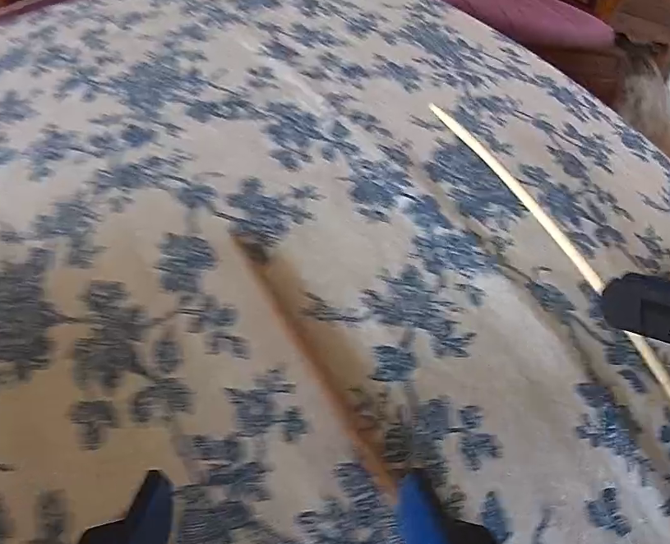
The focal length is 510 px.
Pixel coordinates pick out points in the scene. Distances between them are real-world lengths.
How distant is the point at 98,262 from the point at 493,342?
0.531ft

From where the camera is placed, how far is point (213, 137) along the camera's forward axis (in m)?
0.26

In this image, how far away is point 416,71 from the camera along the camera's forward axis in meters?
0.34

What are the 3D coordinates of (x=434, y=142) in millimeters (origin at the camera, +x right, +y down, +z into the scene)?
(56, -74, 276)

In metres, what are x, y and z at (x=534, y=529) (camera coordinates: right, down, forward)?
(0.066, 0.079, 0.137)

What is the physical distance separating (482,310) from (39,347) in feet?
0.56

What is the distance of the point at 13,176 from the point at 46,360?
5.18 inches

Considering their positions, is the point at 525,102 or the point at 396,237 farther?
the point at 525,102

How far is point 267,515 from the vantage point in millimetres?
134

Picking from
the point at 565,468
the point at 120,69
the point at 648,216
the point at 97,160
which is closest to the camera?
the point at 565,468

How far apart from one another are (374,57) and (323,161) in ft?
0.48

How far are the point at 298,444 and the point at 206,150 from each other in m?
0.16

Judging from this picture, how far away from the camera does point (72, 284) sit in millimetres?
185

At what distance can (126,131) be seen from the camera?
259 millimetres

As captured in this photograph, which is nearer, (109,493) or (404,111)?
(109,493)

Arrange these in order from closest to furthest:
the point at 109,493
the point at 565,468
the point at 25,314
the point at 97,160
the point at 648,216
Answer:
the point at 109,493
the point at 565,468
the point at 25,314
the point at 97,160
the point at 648,216

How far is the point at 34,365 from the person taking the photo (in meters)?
0.16

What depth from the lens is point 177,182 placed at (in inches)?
9.14

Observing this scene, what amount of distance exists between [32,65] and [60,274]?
0.26 m

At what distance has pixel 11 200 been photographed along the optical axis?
0.717 feet

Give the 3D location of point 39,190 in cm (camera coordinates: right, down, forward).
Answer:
(-14.8, -4.7, 22.5)

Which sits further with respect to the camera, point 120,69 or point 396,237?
point 120,69

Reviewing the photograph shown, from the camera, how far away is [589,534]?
137 millimetres
